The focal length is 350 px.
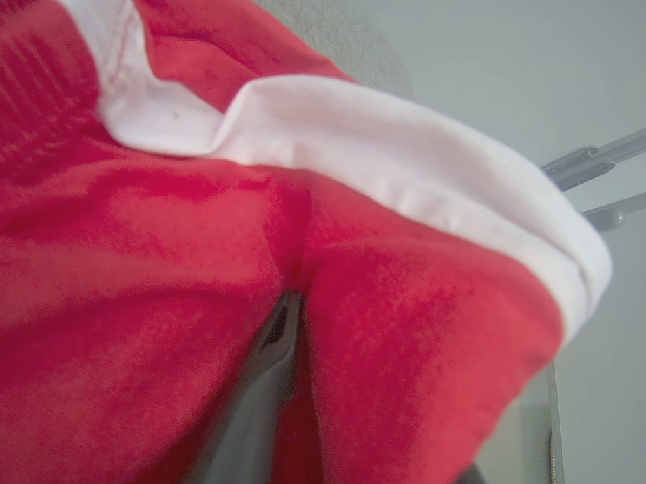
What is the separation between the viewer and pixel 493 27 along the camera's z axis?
1.575ft

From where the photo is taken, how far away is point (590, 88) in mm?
541

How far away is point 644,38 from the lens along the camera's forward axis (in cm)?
45.9

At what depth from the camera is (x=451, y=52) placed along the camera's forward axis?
20.30 inches

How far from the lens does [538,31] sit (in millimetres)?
476

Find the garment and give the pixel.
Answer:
(88,233)

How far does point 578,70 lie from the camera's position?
0.523m
